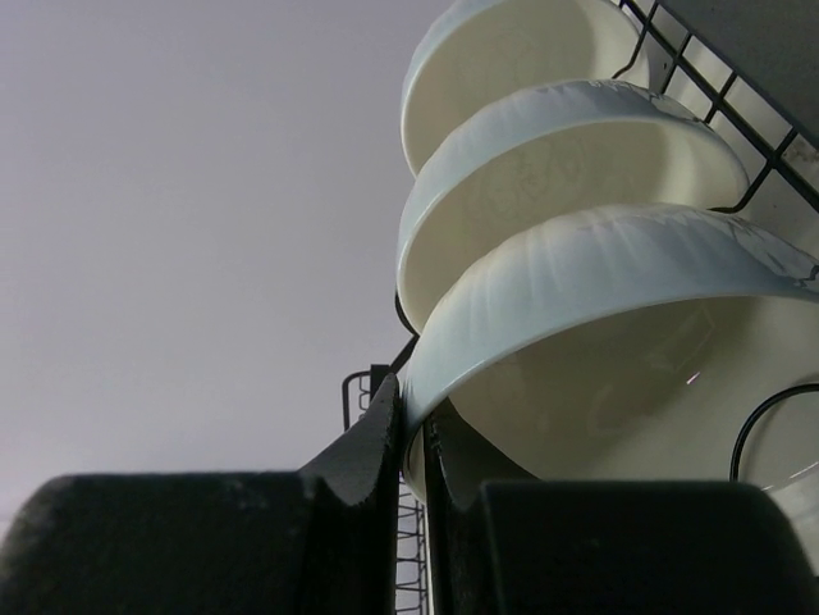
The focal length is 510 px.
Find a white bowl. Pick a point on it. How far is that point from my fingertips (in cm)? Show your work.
Where the fingertips would meet: pixel (415, 376), depth ~ 14.9 cm
White bowl: pixel (488, 186), depth ~ 15.6 cm
Ahead = object depth - fingertip depth = 15.6 - 14.9 = 0.7 cm
Right of the fingertips ~ 2.3 cm
Down from the fingertips ~ -5.8 cm
Distance = sqrt(ahead**2 + right**2 + down**2) = sqrt(0.7**2 + 2.3**2 + (-5.8)**2) = 6.3 cm
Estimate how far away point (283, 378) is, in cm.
73.6
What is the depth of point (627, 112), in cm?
14.0
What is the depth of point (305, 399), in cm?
77.3
